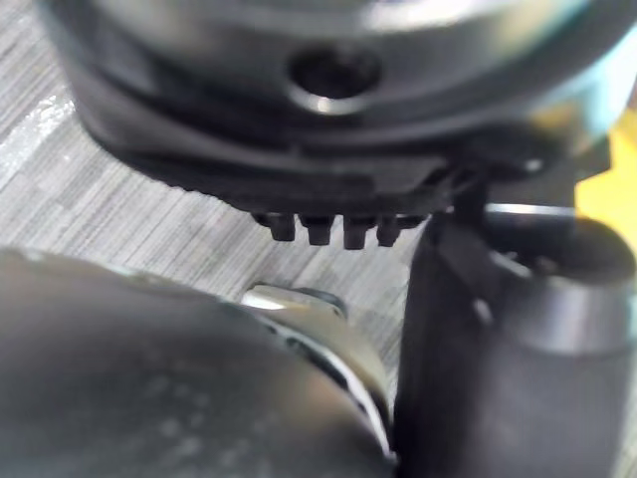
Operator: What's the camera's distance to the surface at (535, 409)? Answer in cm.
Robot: Approx. 3.9 cm.
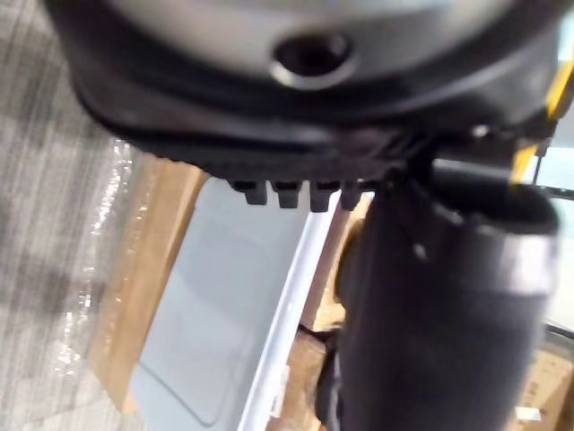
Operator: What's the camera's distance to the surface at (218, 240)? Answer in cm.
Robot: Approx. 47.5 cm.
